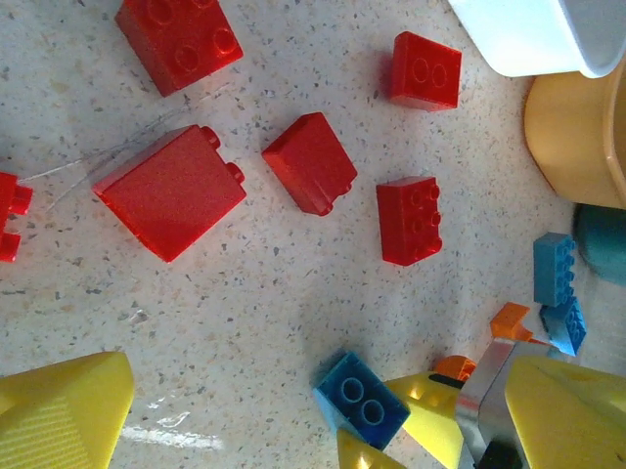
Prompt: How far ahead of the fingertips, along the gripper's axis, is the red lego at x=183, y=39? Tell me briefly.
Response: Approx. 8.0 cm.

Prompt: Project the fingertip-to-white tub at x=524, y=38 vector onto the approach axis: how long is it? Tell me briefly.
Response: Around 18.4 cm to go.

Prompt: Relative to the TCP, is the white tub at x=524, y=38 off to the right?
Response: Yes

